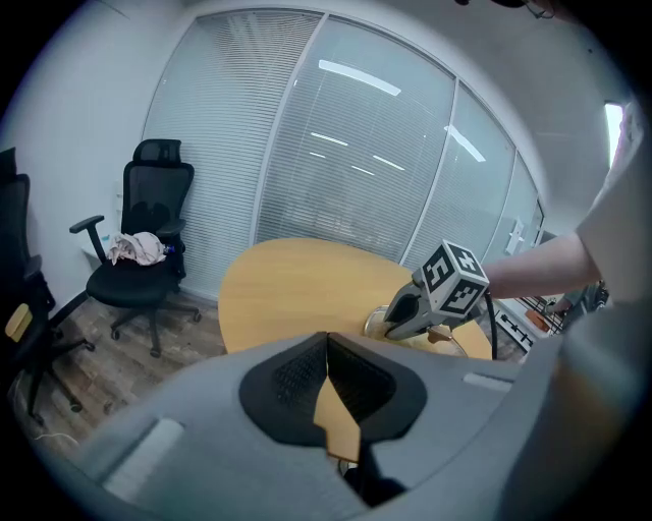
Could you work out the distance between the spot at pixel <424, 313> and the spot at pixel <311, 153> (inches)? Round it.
around 37 inches
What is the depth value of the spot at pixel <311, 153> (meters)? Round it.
around 0.80 meters
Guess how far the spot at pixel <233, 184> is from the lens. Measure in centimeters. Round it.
around 81 centimeters
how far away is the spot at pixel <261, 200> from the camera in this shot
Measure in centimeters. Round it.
around 87 centimeters
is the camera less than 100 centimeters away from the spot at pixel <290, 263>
yes
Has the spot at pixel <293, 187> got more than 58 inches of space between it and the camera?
no
